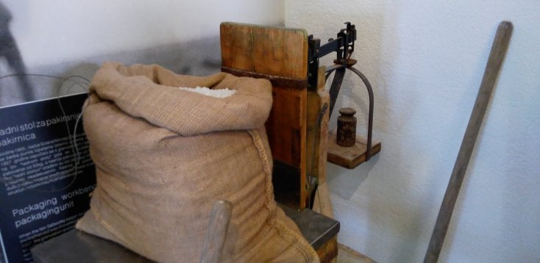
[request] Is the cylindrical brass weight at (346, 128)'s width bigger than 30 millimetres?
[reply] yes
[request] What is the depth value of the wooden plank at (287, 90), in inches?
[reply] Maybe 66.1 inches.
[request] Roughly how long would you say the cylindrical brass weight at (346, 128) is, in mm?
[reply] About 129 millimetres, I think.
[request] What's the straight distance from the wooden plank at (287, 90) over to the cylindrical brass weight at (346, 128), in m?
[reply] 0.440 metres
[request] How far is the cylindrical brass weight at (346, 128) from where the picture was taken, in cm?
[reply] Depth: 205.2 centimetres.
